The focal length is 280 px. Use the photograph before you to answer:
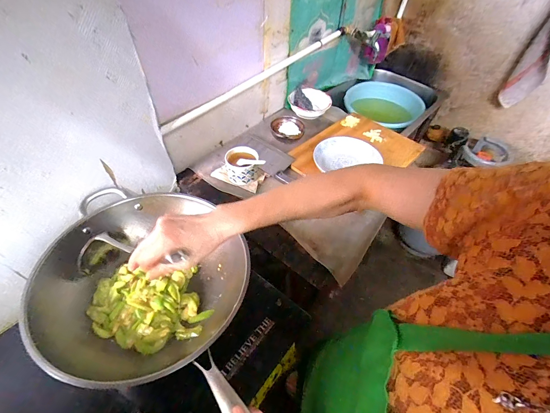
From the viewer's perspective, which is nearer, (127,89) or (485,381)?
(485,381)

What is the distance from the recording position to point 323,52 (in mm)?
993

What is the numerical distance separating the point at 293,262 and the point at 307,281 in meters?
0.051

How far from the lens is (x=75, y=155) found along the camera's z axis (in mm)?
545

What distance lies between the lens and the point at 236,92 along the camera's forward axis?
0.819m

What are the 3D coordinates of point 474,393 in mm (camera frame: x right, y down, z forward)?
(127, 118, 176)

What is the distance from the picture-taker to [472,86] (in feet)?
3.864

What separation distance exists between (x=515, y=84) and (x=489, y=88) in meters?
0.085

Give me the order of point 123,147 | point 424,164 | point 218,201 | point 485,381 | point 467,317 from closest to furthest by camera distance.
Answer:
point 485,381 < point 467,317 < point 123,147 < point 218,201 < point 424,164

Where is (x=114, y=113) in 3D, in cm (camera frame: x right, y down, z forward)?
(-32.4, -18.7, 55.9)

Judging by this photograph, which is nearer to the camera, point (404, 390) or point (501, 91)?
point (404, 390)

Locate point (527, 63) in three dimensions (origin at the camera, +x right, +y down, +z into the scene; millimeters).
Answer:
(953, -540, 1047)

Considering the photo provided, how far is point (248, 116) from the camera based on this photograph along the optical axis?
3.074 feet

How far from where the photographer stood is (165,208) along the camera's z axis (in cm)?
59.6

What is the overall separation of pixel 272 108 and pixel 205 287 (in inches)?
27.30

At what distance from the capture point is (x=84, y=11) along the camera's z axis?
44.3 cm

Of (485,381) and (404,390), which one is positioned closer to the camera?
(485,381)

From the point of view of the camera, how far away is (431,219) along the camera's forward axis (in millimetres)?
257

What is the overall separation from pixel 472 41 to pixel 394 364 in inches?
53.68

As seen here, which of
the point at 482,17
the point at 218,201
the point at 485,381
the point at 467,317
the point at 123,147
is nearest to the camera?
the point at 485,381

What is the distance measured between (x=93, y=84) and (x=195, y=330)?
1.568 ft

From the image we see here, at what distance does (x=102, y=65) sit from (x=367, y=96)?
1127 millimetres

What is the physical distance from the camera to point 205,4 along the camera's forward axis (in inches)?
26.10
